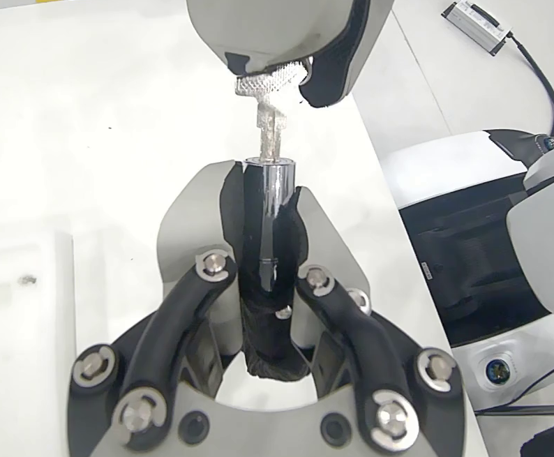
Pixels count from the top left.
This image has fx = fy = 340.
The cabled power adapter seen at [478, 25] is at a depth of 52 in.
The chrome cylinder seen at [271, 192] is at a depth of 4 in.
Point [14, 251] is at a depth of 13 in.
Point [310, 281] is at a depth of 3 in.
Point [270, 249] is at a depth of 4 in.
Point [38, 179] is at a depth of 15 in.
